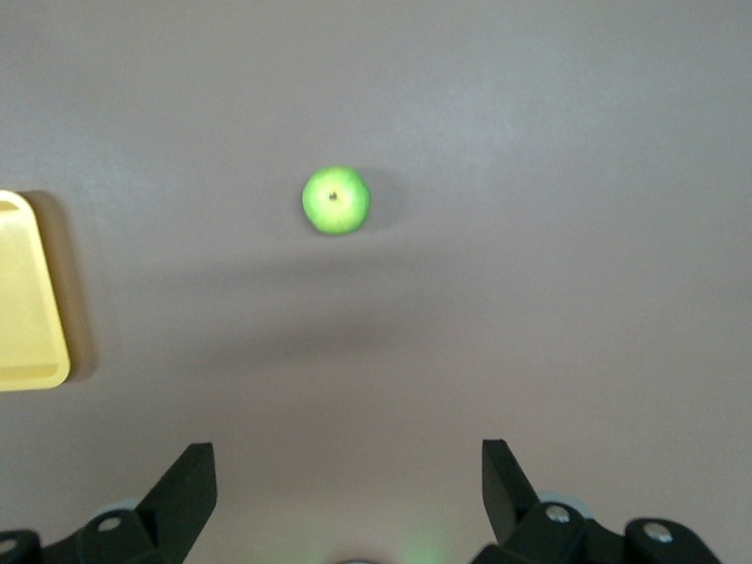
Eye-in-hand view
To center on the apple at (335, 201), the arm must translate left.
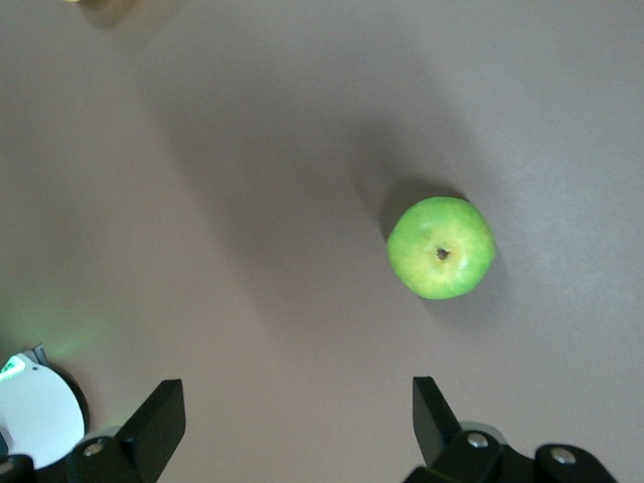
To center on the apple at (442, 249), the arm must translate right.
